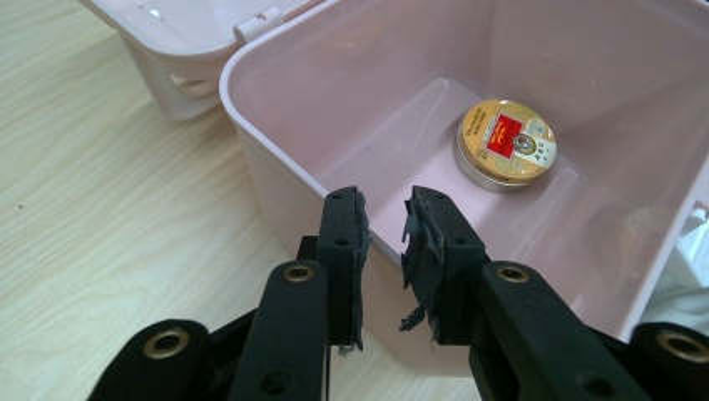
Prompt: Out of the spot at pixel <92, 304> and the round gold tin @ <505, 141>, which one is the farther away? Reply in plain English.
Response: The round gold tin @ <505, 141>.

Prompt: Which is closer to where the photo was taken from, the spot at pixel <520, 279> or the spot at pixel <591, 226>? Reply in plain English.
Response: The spot at pixel <520, 279>, by the look of it.

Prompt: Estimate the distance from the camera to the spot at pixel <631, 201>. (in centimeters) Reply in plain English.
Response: It's 26.1 centimetres away.

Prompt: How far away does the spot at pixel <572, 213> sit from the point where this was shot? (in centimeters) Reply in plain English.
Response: The camera is 26.5 centimetres from the spot at pixel <572, 213>.

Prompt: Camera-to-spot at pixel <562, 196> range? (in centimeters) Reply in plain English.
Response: Its depth is about 27.1 centimetres.

